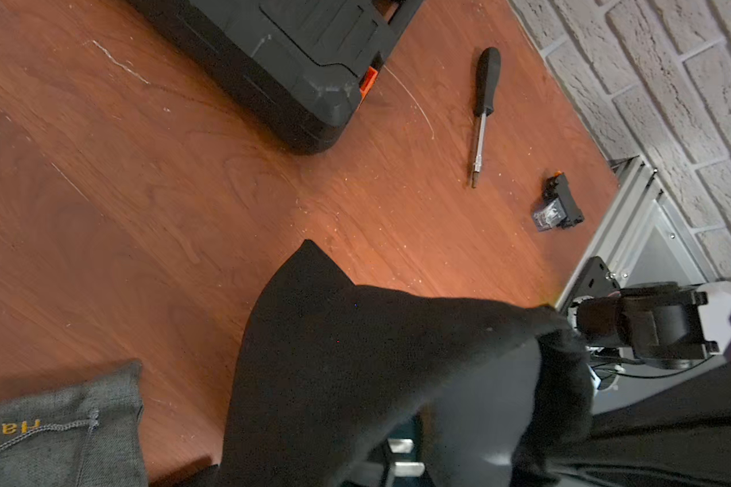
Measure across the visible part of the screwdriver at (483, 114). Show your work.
Actual size ~ 16.2 cm
Edge pixels: (478, 178), (490, 47)
Apparent size = sqrt((490 - 478)**2 + (178 - 47)**2) = 132 px
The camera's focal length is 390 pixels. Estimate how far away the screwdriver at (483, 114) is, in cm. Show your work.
Depth = focal length * actual size / apparent size = 390 * 16.2 / 132 = 47.9 cm
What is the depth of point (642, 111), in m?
0.579
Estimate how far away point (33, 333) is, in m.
0.299
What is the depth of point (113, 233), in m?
0.327
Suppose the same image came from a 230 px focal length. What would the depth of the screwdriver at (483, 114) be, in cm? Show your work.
Depth = focal length * actual size / apparent size = 230 * 16.2 / 132 = 28.2 cm
